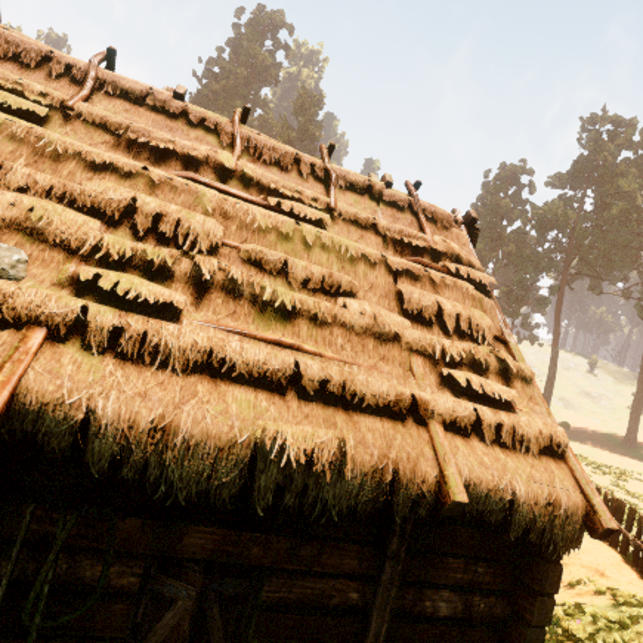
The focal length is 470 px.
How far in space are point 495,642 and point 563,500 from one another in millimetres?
1878

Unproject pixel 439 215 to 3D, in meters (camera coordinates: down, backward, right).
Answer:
(-2.14, -9.29, 2.37)

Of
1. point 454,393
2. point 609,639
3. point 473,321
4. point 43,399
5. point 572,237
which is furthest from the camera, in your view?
point 572,237

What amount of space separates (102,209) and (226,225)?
150cm

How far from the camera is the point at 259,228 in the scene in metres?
6.48

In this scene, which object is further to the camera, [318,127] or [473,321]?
[318,127]

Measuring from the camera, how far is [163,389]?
4.27m

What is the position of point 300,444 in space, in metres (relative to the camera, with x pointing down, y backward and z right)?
(1.10, -4.34, -0.18)

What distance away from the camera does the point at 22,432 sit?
409cm

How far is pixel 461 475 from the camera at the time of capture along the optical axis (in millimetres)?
4995

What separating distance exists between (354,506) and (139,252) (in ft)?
11.2

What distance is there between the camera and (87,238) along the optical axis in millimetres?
5000

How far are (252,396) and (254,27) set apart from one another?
7131 cm

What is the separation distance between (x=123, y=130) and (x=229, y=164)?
152 centimetres

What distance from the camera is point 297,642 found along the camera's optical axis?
4897 mm

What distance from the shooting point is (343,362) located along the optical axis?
17.8 ft

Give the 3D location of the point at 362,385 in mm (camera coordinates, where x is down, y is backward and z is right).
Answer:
(677, -5145, 456)

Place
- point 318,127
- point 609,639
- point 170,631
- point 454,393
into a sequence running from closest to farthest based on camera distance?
point 170,631 → point 454,393 → point 609,639 → point 318,127

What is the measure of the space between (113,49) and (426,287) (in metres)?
6.40

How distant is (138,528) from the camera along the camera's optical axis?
4368mm

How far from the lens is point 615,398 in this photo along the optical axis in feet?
259

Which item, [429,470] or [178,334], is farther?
[429,470]

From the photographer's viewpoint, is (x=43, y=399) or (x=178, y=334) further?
(x=178, y=334)
